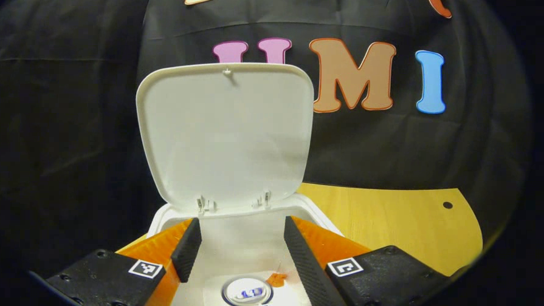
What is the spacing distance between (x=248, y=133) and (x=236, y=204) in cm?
11.1

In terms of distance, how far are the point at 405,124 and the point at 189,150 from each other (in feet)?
2.453

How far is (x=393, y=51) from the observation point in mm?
504

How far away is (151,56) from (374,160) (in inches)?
43.86

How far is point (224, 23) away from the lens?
0.577 meters

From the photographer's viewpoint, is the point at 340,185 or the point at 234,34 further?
the point at 340,185

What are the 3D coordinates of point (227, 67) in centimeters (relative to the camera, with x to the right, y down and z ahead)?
(-4.1, -9.2, 16.3)

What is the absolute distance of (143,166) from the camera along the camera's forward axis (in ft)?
2.589

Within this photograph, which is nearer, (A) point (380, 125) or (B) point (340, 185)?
(A) point (380, 125)

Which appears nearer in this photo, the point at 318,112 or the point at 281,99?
the point at 281,99

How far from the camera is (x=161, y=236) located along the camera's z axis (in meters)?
0.106

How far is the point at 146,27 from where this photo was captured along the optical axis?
57.3 cm

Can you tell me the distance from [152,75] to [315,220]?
0.828 ft

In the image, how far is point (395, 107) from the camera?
599 millimetres

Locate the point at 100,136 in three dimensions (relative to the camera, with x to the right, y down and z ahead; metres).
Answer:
(-0.616, -0.046, 0.492)

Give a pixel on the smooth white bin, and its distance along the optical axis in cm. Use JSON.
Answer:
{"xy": [316, 215], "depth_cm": 22.9}

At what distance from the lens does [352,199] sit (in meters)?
0.622

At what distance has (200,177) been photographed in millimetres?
210
